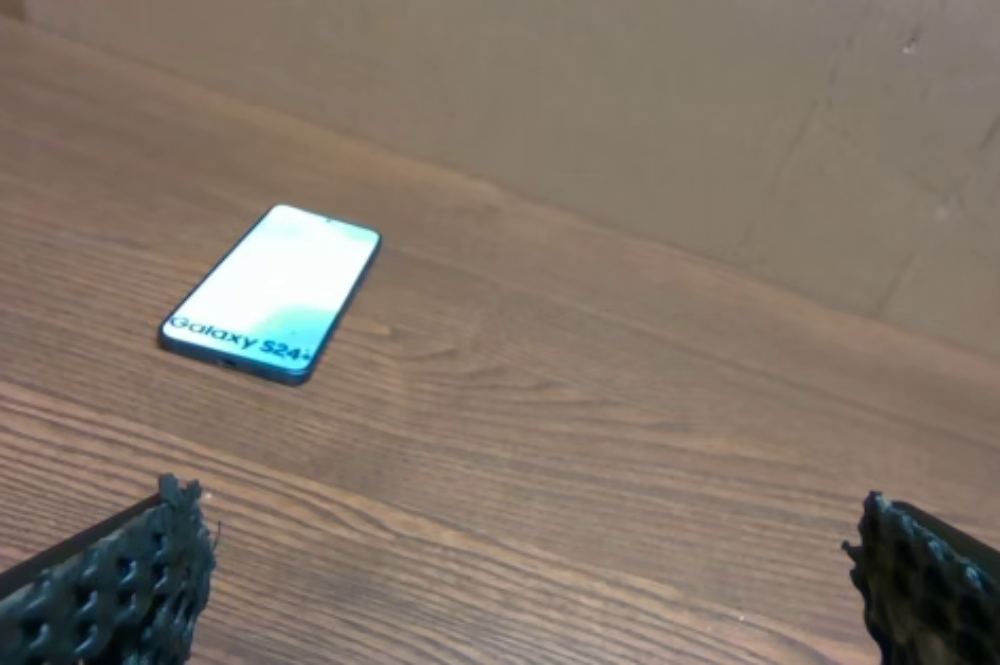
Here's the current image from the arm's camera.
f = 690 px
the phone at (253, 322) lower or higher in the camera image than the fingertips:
Higher
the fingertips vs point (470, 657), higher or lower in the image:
Higher
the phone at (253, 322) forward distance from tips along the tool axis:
9.3 in
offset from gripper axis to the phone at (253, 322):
Left: 5.8 in and down: 3.9 in
